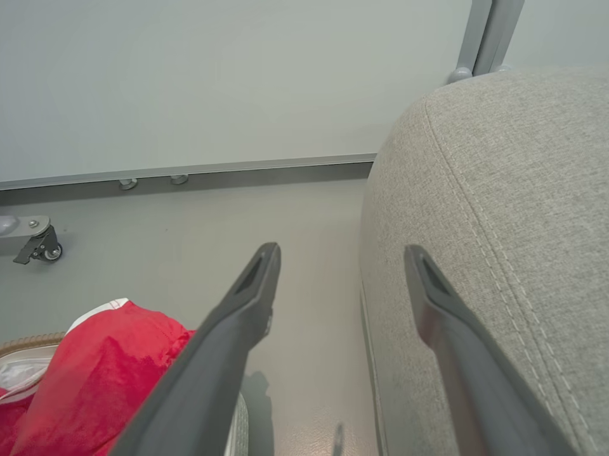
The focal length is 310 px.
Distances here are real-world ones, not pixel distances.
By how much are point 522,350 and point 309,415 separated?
33.9 cm

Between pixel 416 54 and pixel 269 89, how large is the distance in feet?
0.79

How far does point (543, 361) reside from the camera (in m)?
0.11

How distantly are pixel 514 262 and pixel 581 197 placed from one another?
4.7cm

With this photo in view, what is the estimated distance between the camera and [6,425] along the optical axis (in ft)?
0.91

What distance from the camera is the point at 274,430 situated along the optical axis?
0.39 meters

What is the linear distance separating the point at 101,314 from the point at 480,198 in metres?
0.37

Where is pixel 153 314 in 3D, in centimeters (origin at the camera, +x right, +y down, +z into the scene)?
(-15.6, 9.0, 33.2)

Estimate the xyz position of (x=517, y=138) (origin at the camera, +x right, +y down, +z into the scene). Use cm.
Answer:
(12.9, -5.4, 17.6)

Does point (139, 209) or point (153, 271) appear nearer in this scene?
point (153, 271)

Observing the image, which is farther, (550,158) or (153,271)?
(153,271)

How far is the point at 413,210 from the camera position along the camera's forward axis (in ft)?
0.68

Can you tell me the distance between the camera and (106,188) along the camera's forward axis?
2.361ft

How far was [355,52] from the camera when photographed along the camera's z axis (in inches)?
18.37

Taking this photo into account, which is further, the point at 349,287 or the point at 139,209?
the point at 139,209

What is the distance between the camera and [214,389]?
63mm

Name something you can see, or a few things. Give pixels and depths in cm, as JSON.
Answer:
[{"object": "wheeled frame leg", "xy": [45, 251], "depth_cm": 57.2}]

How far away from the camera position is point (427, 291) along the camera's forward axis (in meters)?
0.08
